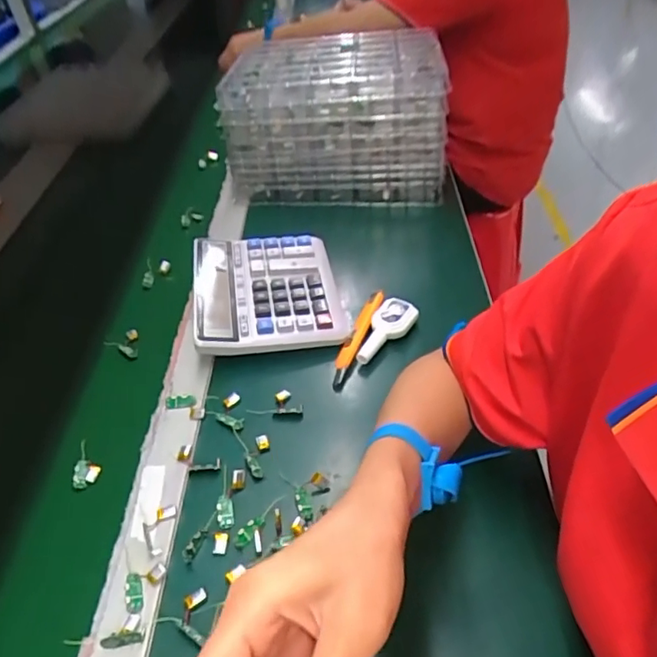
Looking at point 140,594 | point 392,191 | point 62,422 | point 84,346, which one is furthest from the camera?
point 62,422

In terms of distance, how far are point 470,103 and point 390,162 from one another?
14.82 inches

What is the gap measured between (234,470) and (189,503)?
52mm

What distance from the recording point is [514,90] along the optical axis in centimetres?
103.3

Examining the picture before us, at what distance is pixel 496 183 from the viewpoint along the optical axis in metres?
1.155

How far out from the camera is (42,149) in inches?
40.75

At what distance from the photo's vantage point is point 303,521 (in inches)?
17.29

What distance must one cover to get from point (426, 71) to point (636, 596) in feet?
1.999

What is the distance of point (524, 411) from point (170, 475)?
0.296 meters

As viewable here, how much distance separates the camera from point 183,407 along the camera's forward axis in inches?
21.14

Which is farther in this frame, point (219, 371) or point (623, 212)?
point (219, 371)

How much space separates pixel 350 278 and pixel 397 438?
0.438 meters

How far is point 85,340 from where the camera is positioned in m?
0.949

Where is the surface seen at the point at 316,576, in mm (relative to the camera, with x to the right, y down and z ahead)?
(-5, 100, 228)

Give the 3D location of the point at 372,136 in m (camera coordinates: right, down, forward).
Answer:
(0.057, -0.247, 0.724)

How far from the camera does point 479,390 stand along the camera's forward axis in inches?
15.07

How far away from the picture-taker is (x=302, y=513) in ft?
1.460

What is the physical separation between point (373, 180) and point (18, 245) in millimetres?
518

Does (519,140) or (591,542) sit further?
(519,140)

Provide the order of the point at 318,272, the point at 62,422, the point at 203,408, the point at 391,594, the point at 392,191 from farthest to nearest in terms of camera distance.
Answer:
the point at 62,422 → the point at 392,191 → the point at 318,272 → the point at 203,408 → the point at 391,594

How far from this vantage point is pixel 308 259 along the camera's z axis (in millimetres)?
648

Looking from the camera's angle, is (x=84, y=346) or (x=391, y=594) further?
(x=84, y=346)

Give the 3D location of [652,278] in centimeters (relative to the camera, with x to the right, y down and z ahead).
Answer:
(15.7, -2.4, 27.3)
